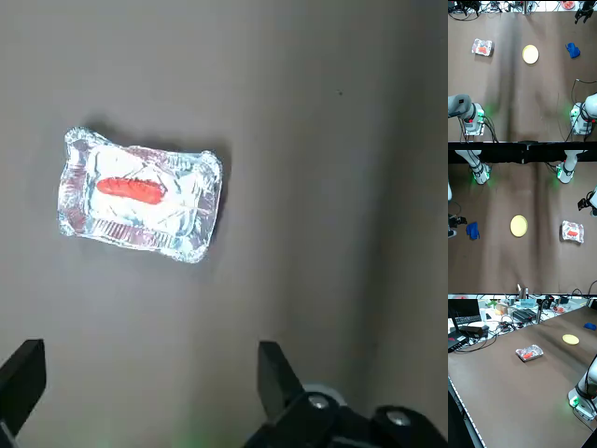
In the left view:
In the real world, the longest dimension of the crinkled foil pan located at 202,217 is about 23.0cm.
The width of the crinkled foil pan located at 202,217 is 14.6cm.
